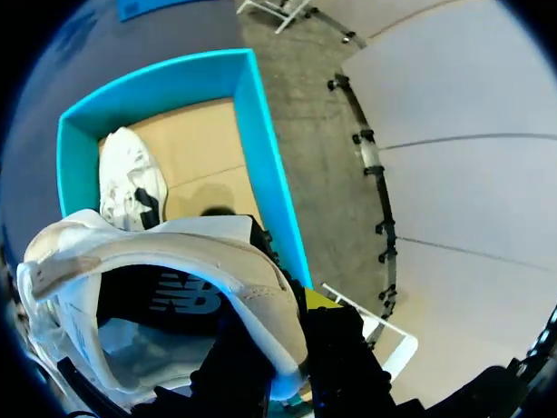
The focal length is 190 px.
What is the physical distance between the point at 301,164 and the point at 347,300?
3.422 ft

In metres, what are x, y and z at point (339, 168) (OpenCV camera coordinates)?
(0.458, -0.309, 1.371)

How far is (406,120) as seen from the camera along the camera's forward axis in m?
1.002

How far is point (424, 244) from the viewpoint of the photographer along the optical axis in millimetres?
1241

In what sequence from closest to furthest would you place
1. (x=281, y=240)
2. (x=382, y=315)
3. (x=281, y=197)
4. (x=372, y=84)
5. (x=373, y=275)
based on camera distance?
(x=281, y=197) < (x=281, y=240) < (x=372, y=84) < (x=373, y=275) < (x=382, y=315)

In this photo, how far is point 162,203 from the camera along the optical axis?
0.253 metres

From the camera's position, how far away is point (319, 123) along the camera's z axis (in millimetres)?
1284

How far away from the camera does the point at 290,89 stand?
3.882 feet

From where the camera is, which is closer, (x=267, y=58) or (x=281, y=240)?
(x=281, y=240)

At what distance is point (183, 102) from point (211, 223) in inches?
10.78

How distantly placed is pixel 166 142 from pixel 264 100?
19.7 centimetres

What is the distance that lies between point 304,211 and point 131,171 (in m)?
1.144

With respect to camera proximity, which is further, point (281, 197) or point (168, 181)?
point (168, 181)

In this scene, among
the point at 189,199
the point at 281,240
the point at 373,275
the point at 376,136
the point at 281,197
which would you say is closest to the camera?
the point at 281,197

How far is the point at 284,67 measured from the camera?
1151mm

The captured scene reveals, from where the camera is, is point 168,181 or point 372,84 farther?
point 372,84

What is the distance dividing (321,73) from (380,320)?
1.973 m

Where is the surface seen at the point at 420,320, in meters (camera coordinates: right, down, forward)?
(1.477, 1.161, 1.335)

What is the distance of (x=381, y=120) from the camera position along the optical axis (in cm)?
120.4

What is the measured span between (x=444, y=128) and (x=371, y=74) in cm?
66.0

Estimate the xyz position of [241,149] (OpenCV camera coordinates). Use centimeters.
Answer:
(-6.8, -10.9, 33.6)

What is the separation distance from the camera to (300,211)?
1.264 metres

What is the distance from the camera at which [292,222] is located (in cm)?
23.3
